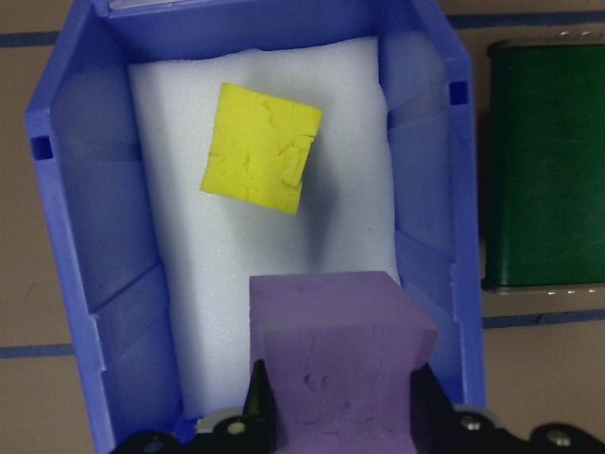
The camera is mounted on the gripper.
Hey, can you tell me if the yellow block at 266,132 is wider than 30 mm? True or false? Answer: True.
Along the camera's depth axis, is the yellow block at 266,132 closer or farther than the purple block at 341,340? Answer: Farther.
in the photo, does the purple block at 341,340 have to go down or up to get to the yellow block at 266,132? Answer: Up.
